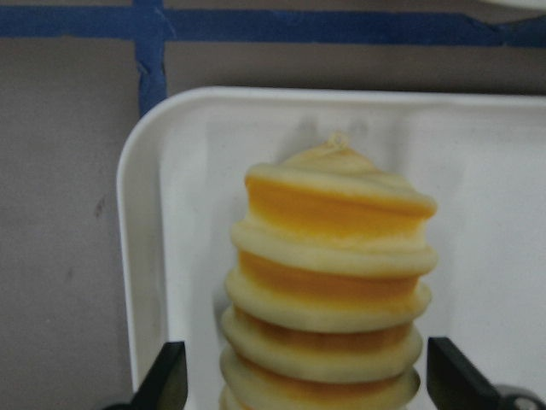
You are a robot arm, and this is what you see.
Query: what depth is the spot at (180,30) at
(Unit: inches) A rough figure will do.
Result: About 5 inches.
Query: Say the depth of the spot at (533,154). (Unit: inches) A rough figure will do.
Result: About 5 inches.
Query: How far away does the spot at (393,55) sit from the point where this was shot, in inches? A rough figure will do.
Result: About 5 inches.
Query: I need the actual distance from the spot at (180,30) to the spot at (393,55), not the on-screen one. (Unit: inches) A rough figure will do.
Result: About 3 inches.
